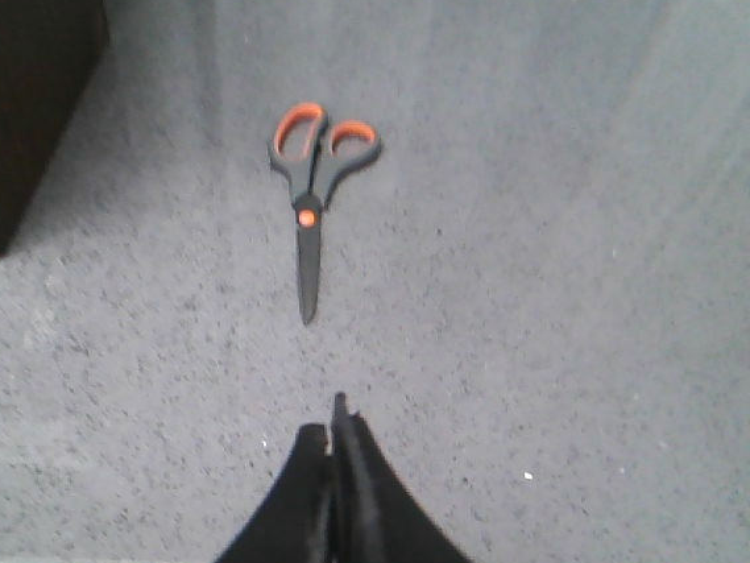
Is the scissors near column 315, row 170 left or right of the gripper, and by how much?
left by 1.2 cm

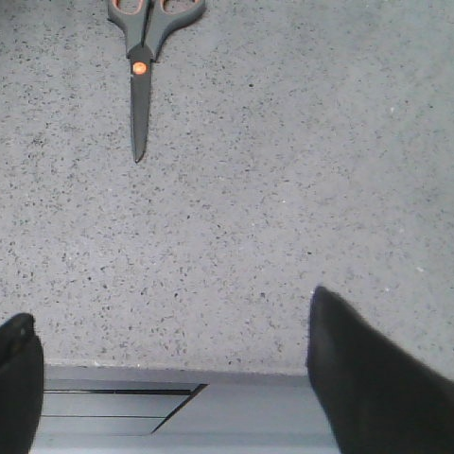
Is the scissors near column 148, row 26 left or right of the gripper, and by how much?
left by 2.3 cm

